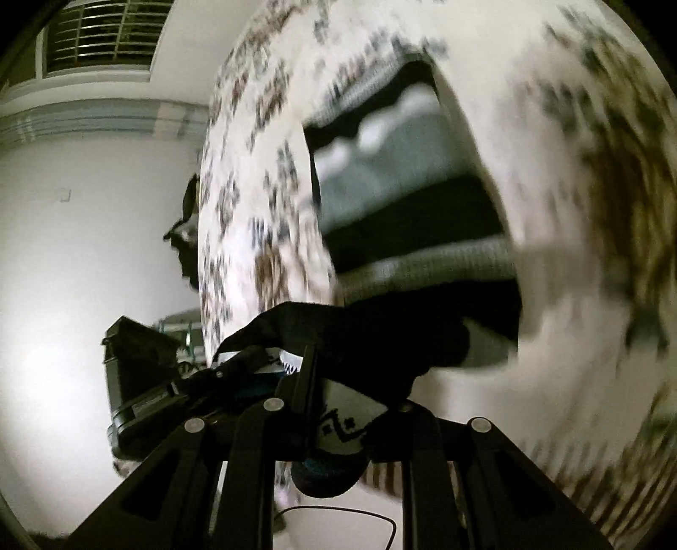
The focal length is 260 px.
Straight-line distance, the surface at 326,105 to the surface at 522,103: 35.2 cm.
The z-distance from the camera to the surface at 127,170 is 155.0 cm.
In camera coordinates, the surface at 326,105 has a depth of 41.4 cm.
The depth of the surface at 538,216 is 19.9 cm.
From where the picture was taken, the surface at 212,113 is about 108.5 cm away.
The depth of the surface at 331,79 is 40.2 cm.
